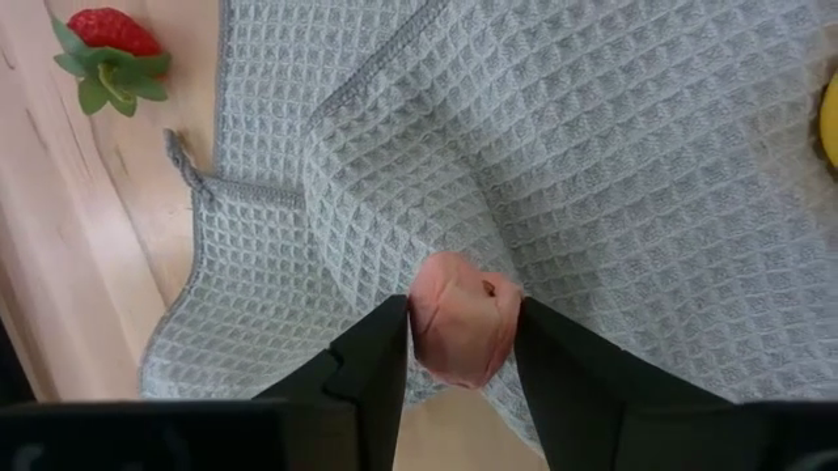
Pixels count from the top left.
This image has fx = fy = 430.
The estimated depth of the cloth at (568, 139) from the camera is twelve centimetres.
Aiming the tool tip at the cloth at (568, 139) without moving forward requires three centimetres to the right and four centimetres up.
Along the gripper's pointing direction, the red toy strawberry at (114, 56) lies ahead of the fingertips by eight centimetres.
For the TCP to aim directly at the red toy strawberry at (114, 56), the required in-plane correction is thirteen centimetres to the left and seven centimetres up.
